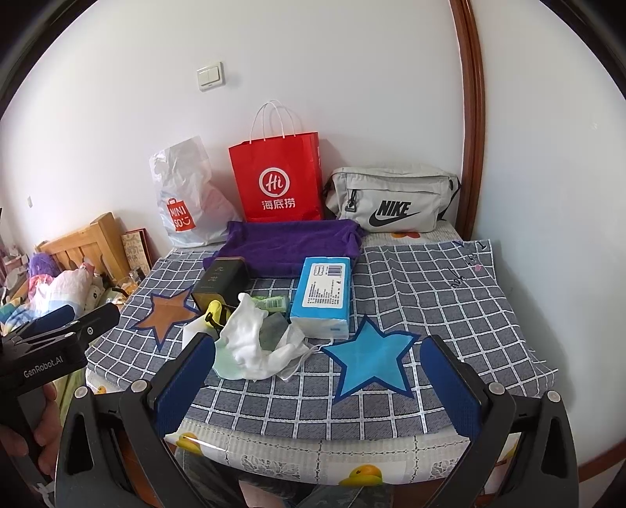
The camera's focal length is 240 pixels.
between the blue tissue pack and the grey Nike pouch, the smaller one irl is the blue tissue pack.
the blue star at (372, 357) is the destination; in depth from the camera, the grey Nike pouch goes closer
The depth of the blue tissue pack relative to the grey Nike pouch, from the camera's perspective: closer.
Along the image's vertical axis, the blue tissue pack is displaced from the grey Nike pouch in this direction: down.
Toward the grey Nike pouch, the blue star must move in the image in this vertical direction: up.
